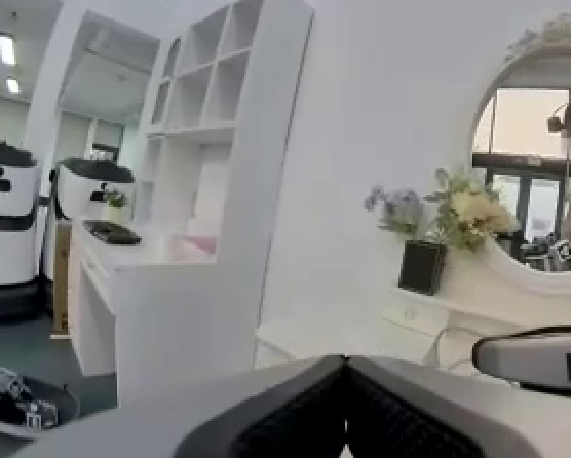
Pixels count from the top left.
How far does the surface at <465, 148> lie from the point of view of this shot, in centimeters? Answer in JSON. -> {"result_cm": 71.3}
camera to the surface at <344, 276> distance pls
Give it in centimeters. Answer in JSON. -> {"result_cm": 104.2}
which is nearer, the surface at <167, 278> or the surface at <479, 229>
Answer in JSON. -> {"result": "surface at <479, 229>"}
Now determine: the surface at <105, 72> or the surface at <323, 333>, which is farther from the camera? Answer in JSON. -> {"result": "surface at <105, 72>"}
